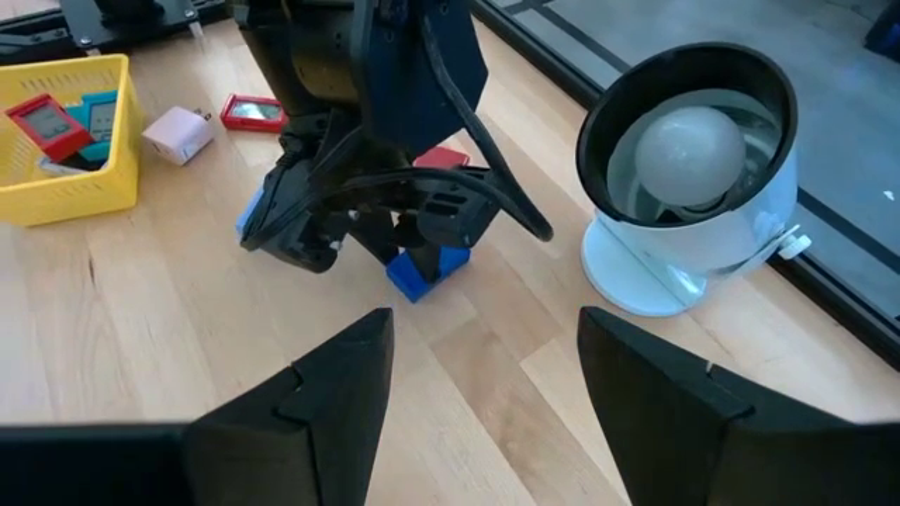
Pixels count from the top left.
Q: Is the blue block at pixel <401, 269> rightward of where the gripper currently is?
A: no
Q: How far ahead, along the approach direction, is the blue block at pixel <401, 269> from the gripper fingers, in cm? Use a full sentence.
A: Ignoring sideways offset, the blue block at pixel <401, 269> is ahead of the fingertips along the gripper's pointing direction by 22.9 cm.
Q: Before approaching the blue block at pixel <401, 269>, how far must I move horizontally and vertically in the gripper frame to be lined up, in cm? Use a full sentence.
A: The sideways and vertical offset from the gripper's axis to the blue block at pixel <401, 269> is 4.7 cm to the left and 8.2 cm down.
